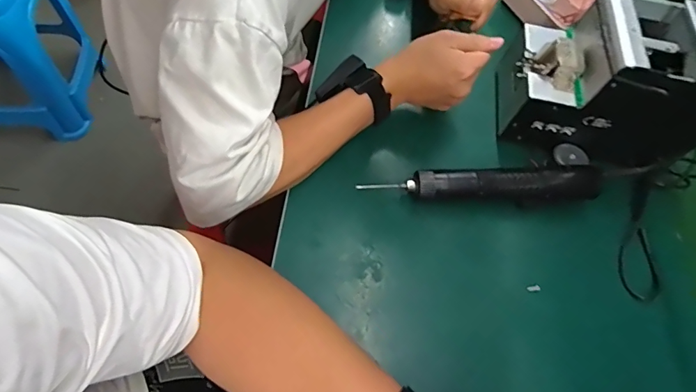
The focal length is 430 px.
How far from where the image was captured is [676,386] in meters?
0.440

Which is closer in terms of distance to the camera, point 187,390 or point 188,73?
point 188,73

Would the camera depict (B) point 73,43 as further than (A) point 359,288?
Yes

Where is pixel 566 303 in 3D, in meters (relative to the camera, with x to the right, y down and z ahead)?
(0.217, 0.106, 0.467)

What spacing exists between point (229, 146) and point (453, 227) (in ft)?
0.847

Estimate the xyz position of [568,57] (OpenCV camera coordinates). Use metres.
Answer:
(0.237, -0.153, 0.487)

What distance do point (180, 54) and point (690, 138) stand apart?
1.638 feet

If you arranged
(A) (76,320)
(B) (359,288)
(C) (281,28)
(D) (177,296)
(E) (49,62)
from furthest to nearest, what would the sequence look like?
(E) (49,62) → (B) (359,288) → (C) (281,28) → (D) (177,296) → (A) (76,320)

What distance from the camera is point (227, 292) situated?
35.1 cm

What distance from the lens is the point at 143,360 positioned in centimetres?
30.0

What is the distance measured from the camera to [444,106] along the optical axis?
0.513 meters

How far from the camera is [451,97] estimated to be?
487 millimetres

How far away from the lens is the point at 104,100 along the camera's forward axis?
1393 millimetres

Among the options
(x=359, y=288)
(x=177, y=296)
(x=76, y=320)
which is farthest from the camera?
(x=359, y=288)

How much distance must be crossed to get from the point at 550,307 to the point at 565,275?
0.132ft

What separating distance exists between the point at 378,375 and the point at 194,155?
0.832 ft

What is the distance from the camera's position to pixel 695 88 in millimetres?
436

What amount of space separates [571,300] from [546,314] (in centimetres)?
3.4

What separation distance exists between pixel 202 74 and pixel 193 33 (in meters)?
0.033

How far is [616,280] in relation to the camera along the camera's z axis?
48.4 cm

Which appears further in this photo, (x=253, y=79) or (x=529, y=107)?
(x=529, y=107)

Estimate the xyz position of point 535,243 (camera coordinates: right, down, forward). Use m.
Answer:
(0.197, 0.049, 0.488)

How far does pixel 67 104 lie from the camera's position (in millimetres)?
1184
